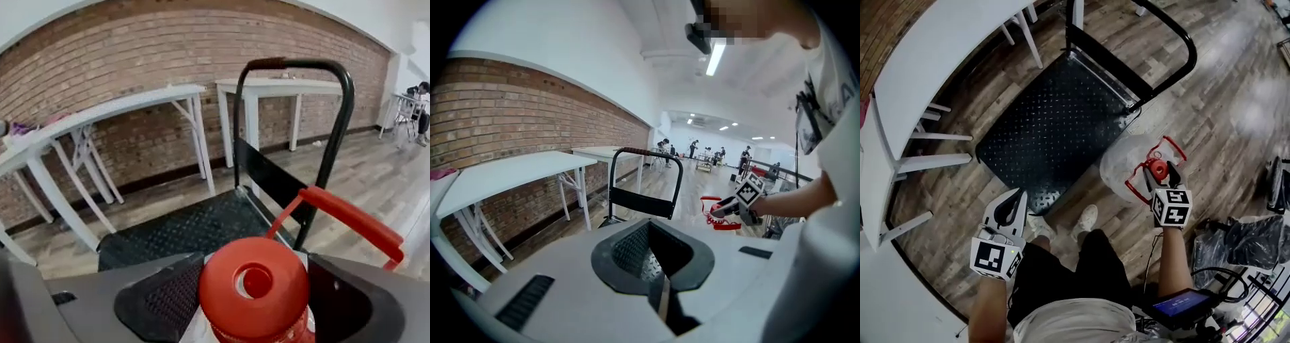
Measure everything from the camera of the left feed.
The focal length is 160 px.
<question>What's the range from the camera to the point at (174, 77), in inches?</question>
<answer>Approximately 42.5 in</answer>
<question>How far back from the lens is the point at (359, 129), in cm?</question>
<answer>Approximately 185.0 cm</answer>
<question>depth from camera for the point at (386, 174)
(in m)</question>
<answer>Approximately 1.015 m</answer>
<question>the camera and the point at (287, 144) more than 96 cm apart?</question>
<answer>Yes</answer>
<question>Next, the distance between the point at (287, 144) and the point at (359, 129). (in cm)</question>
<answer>Approximately 150.1 cm</answer>
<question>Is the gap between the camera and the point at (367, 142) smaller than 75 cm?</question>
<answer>No</answer>
